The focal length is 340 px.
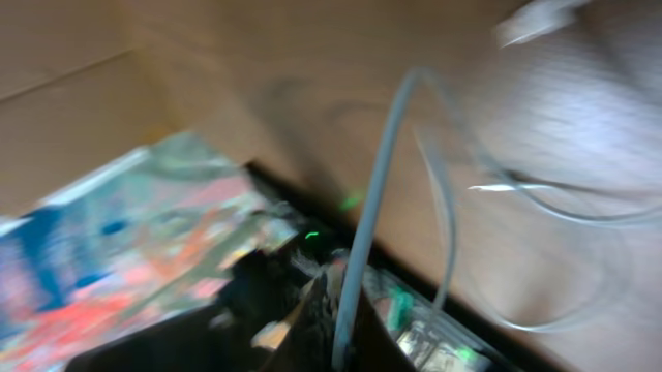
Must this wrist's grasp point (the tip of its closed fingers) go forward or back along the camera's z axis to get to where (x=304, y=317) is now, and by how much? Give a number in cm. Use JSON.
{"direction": "back", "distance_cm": 2.4}

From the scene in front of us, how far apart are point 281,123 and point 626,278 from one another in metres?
0.344

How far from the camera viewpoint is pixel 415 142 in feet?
0.847

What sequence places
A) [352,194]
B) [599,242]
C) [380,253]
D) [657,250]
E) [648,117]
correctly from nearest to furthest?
[648,117], [657,250], [599,242], [352,194], [380,253]

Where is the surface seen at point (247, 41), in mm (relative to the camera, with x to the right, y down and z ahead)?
(-86, -154, 360)

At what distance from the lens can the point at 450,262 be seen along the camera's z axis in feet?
1.036

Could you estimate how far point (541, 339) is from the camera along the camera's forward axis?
0.922 feet

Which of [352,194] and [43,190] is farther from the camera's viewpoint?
[43,190]

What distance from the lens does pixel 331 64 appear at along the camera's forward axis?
10.99 inches

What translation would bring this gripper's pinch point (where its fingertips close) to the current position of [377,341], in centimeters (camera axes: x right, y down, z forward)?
(0.9, -0.5, -3.2)

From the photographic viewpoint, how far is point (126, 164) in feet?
2.604

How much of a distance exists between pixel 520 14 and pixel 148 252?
1182 mm

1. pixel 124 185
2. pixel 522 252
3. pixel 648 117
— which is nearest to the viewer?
pixel 648 117

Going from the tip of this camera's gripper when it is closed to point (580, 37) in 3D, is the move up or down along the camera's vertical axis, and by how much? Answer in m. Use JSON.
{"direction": "up", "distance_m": 0.099}

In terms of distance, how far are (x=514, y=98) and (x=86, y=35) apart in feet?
2.499

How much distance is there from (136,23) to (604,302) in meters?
0.788

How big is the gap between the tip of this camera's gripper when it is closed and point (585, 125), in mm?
157

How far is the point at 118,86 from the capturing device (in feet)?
2.325

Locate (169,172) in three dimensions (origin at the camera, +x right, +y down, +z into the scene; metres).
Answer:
(-0.490, -0.039, 1.032)

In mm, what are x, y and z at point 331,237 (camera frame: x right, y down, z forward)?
(5, 73, 466)

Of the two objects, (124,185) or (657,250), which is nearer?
(657,250)

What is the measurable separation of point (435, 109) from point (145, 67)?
2.355 ft

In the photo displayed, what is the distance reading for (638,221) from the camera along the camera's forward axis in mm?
170

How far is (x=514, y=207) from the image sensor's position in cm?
22.3

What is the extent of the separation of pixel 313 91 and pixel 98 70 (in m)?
0.591

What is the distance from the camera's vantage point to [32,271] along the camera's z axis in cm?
92.3
